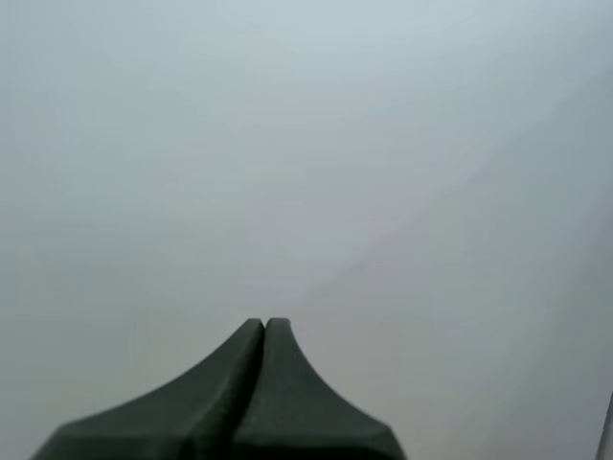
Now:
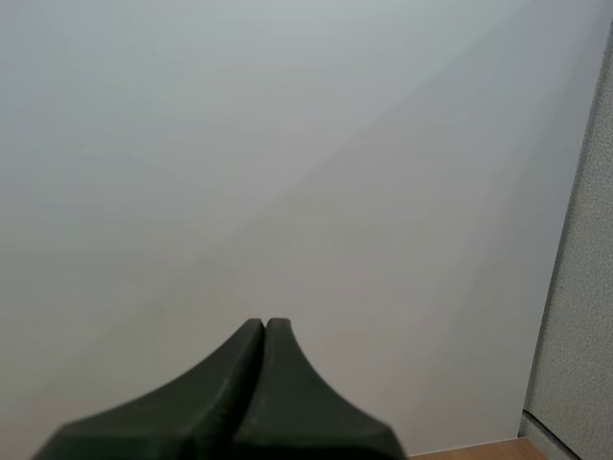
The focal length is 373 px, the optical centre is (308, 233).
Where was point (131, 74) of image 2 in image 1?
[170, 167]
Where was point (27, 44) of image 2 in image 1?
[70, 142]
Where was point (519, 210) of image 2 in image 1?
[577, 297]
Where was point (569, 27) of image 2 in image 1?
out of view
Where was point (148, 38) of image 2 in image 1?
[189, 132]
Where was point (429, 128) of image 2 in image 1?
[479, 215]
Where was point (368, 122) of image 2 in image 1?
[414, 210]
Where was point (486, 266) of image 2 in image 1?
[539, 357]
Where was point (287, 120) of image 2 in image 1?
[329, 210]
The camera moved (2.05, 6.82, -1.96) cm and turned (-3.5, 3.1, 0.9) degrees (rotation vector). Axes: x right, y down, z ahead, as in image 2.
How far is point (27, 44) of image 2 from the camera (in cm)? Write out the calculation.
Same point in image 1: (70, 142)
Lens distortion: small
Corrected for the turn = (70, 142) rotated by (3.5, -3.1, -0.9) degrees = (34, 118)
Shift in y = 118 - 44 = 74 px
Pixels from centre = 118 - 233 = -115 px
Depth = (focal length · move down - pixels from centre · move ahead) / shift = (373 · 6.82 - (-115) · (-1.96)) / 74 = (2543.86 - 225.4) / 74 = 2318.46 / 74 = 31.3 cm
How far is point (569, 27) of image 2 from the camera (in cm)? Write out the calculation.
Same point in image 1: out of view, so can't triangulate
Depth ≈ 38.4 cm
